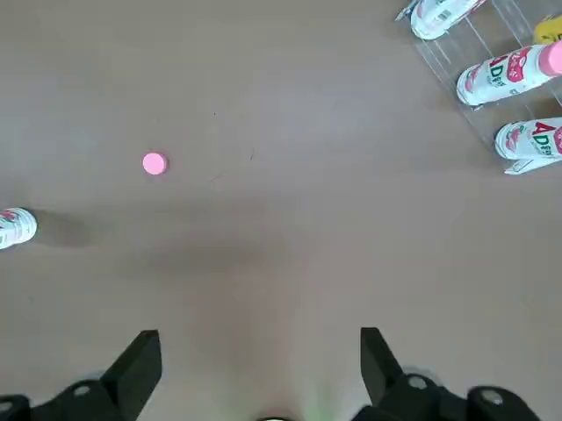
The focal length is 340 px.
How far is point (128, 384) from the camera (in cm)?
11.1
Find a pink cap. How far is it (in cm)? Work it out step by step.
Pixel: (154, 162)
Endpoints: (142, 164), (167, 164)
Apparent size = 167 - 142 = 25 px
True size ≈ 4.5 cm
Depth = focal length × true size / apparent size = 340 × 4.5 / 25 = 61.2 cm
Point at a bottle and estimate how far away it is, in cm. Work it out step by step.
Pixel: (17, 226)
Endpoints: (19, 208), (19, 243)
Apparent size = 243 - 208 = 35 px
True size ≈ 6.6 cm
Depth = focal length × true size / apparent size = 340 × 6.6 / 35 = 64.1 cm
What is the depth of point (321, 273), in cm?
65.7
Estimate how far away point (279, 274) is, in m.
0.658
